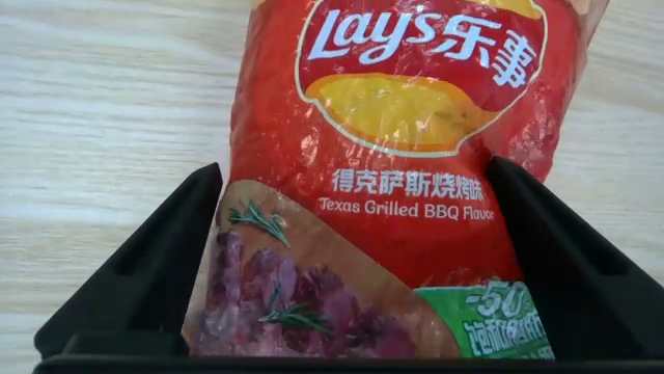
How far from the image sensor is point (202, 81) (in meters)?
0.171

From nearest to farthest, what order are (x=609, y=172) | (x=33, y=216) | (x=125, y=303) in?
(x=125, y=303) → (x=33, y=216) → (x=609, y=172)

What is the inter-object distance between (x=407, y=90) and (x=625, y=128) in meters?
0.192

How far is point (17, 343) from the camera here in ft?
0.445

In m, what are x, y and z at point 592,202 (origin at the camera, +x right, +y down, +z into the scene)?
(0.150, 0.009, 0.190)

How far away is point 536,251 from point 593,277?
0.054 ft

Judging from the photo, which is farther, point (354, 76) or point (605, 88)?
point (605, 88)

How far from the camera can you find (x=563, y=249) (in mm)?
81

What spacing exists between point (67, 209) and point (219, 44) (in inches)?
4.20

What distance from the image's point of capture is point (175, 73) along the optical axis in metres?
0.171

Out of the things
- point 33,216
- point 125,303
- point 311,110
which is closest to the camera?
point 125,303

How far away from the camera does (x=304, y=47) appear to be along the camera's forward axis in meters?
0.098

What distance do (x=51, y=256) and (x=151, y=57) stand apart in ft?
0.338

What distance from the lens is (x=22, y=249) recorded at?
144 millimetres

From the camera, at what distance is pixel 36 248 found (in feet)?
0.474

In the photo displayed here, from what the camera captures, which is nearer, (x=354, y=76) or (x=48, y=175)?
(x=354, y=76)

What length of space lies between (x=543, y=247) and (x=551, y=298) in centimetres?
1.3

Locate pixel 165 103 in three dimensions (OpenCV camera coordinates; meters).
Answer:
(-0.081, -0.041, 0.166)

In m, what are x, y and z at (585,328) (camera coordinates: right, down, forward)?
(0.057, 0.032, 0.075)

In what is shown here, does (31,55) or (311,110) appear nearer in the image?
(311,110)

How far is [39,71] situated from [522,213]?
0.707ft

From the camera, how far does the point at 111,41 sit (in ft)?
0.559

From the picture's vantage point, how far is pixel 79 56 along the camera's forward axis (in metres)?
0.166
